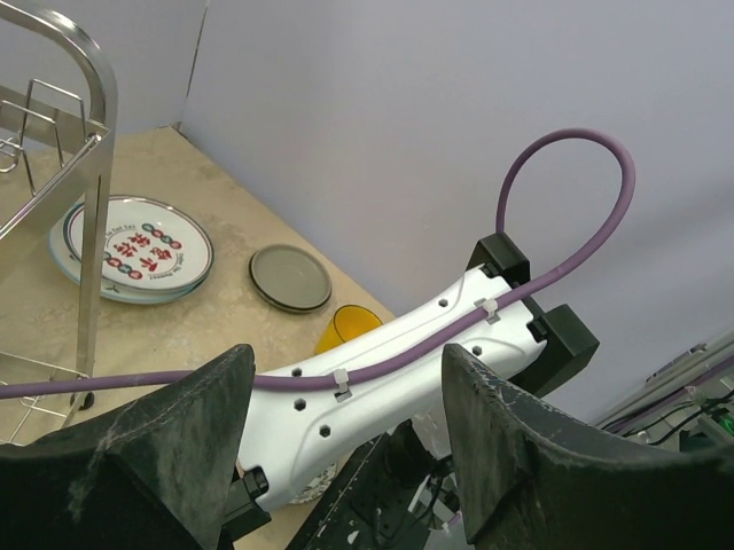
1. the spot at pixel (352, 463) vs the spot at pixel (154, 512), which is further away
The spot at pixel (352, 463).
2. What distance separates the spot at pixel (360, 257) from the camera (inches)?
Around 34.7in.
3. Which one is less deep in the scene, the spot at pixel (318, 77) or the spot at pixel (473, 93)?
The spot at pixel (473, 93).
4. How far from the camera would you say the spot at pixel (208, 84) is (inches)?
Around 35.4in.
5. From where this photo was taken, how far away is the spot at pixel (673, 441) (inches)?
Around 27.9in.
